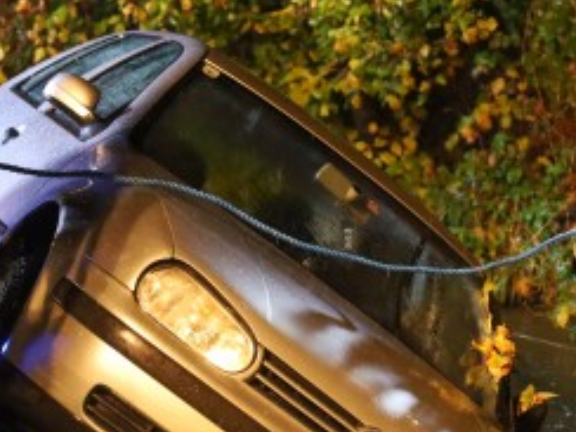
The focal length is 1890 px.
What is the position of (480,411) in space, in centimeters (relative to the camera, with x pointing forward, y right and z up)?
(574, 59, -60)

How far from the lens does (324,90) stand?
1133 cm

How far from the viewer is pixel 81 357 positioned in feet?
17.1

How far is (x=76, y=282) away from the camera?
528cm

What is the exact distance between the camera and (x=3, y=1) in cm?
1262

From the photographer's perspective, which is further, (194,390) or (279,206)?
(279,206)

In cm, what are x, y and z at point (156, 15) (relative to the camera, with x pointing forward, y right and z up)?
(1139, -78, 120)

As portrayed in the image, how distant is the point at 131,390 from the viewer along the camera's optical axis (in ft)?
17.0

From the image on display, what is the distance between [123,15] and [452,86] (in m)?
2.07

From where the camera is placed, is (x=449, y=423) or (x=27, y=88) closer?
(x=449, y=423)

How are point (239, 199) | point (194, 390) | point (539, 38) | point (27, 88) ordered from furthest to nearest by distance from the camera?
point (539, 38), point (27, 88), point (239, 199), point (194, 390)

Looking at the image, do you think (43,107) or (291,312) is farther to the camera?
(43,107)

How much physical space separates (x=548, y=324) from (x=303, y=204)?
14.6 ft

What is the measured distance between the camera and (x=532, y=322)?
10526mm

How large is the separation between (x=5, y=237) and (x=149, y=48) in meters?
1.34

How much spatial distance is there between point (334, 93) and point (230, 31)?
29.8 inches

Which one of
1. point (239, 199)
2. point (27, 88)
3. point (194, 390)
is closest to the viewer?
point (194, 390)

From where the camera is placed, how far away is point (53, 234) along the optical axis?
225 inches

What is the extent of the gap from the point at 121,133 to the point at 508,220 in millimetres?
5371

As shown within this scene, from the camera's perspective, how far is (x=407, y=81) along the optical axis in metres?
11.0

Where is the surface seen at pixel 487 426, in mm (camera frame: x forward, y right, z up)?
(5683, 601, -633)

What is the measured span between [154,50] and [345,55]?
4.20 meters

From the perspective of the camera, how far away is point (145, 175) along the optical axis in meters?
5.90
